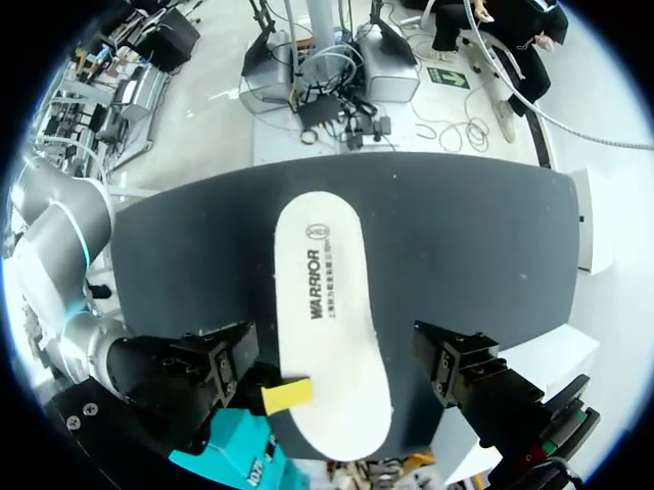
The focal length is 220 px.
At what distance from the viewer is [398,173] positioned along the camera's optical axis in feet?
0.919

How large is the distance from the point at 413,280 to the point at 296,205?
0.212 meters

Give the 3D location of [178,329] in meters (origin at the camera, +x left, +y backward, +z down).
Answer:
(0.315, -0.336, 0.159)

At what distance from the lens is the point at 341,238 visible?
159mm

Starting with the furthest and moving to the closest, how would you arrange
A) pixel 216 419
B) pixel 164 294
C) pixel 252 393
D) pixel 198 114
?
pixel 198 114
pixel 164 294
pixel 216 419
pixel 252 393

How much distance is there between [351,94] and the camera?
0.848m

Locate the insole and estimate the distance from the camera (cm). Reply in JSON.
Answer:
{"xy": [327, 305], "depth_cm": 15.2}

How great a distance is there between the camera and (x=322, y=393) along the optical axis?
0.141 meters

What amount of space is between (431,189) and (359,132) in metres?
0.728

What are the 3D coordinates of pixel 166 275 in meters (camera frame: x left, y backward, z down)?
(0.322, -0.324, 0.046)

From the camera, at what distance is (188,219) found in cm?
30.9

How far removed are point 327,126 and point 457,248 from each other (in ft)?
2.883

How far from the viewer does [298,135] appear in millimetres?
919

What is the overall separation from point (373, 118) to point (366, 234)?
0.825 m

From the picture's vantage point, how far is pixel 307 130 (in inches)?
35.91

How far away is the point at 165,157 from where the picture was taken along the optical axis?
3.421 feet

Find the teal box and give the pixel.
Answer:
(236, 459)

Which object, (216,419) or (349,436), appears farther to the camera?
(216,419)

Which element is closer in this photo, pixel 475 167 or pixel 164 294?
pixel 475 167
